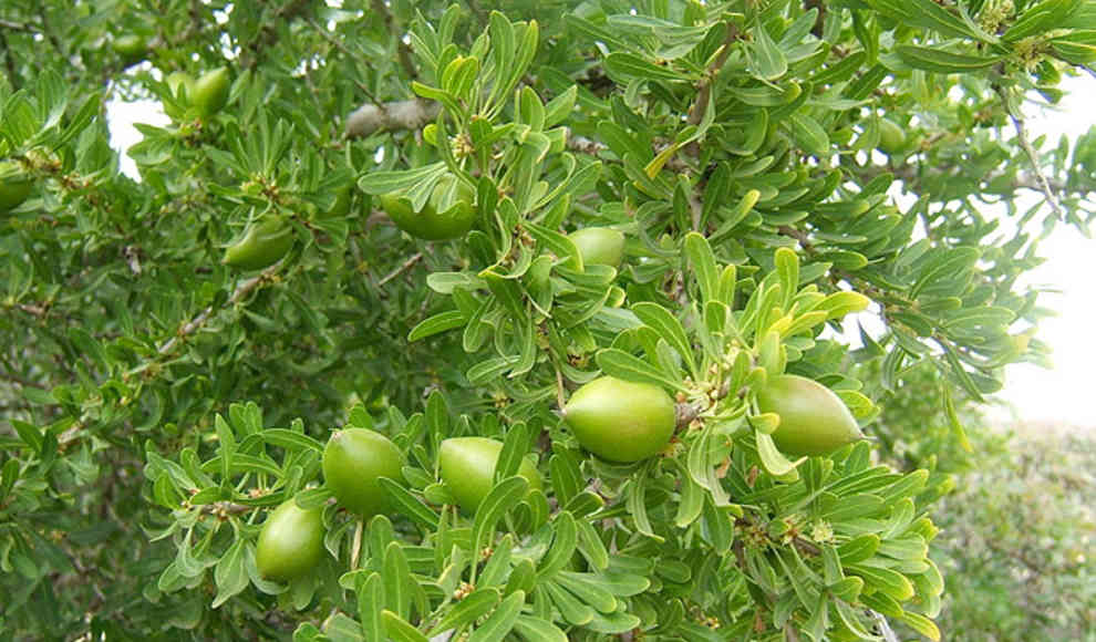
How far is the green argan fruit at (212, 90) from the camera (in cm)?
79.4
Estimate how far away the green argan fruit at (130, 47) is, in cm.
108.2
